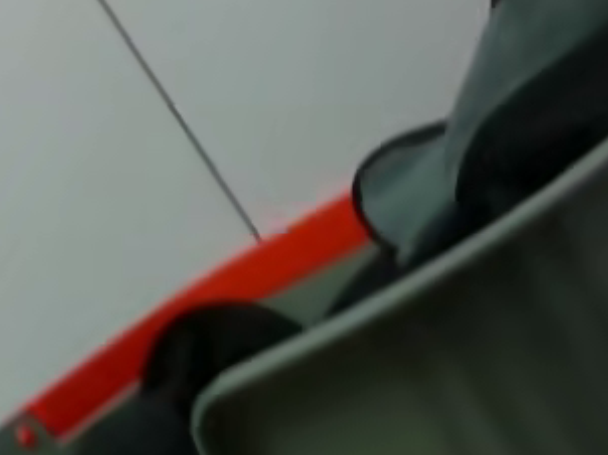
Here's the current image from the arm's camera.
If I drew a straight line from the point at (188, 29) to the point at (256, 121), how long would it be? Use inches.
2.1
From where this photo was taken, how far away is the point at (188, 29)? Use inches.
21.9
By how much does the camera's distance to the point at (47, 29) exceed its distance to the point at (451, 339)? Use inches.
15.4
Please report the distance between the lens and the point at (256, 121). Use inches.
21.7
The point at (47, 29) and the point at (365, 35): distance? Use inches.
7.2
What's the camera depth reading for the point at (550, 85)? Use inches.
12.7
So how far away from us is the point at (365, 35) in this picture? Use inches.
19.9
